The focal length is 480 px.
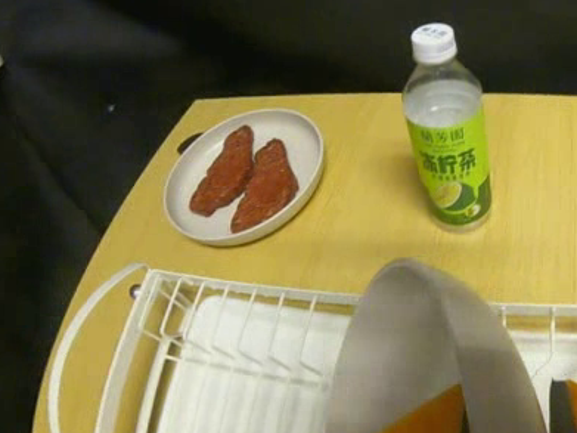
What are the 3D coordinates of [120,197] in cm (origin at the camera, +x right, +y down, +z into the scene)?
(-35.0, -3.6, 93.3)

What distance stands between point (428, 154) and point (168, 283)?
285 mm

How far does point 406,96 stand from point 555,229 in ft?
0.640

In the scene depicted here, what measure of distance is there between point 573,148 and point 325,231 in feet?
0.886

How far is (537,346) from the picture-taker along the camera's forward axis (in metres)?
0.308

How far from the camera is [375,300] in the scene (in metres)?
0.231

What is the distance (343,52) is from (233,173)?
0.227 metres

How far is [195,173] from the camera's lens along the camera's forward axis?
1.907 feet

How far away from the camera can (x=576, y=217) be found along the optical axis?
37.1 cm

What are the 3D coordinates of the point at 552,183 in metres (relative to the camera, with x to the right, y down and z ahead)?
(0.246, -0.035, 0.404)

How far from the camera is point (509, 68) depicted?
1.721 ft

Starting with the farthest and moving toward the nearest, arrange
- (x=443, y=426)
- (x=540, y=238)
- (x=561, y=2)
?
(x=561, y=2) > (x=540, y=238) > (x=443, y=426)

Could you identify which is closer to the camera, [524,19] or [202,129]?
[524,19]

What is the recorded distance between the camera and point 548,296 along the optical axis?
0.340 meters

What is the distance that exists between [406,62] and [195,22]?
0.306 meters

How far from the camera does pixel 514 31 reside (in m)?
0.480

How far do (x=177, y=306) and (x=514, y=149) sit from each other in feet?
1.271

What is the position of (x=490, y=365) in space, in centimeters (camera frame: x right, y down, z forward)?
(5.2, 4.8, 12.0)

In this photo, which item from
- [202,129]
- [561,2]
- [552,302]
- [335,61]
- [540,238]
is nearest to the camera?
[552,302]

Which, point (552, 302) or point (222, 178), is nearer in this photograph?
point (552, 302)

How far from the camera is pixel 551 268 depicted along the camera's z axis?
1.160 ft

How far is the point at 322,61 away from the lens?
2.018 feet

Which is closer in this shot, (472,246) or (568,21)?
(472,246)
